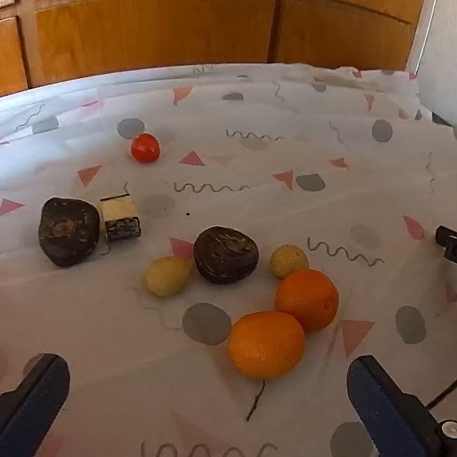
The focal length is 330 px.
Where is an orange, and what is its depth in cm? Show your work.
Pixel: (265, 341)
Edges: (228, 345), (304, 345)
Size in the image = 304 − 228 = 76 px
Physical size ≈ 4.1 cm
Distance from the camera = focal length × physical size / size in the image = 330 × 4.1 / 76 = 17.8 cm
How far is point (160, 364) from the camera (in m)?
0.183
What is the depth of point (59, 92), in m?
0.386
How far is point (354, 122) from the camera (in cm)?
36.5
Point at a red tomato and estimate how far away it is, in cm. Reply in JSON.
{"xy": [144, 145], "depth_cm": 30.5}
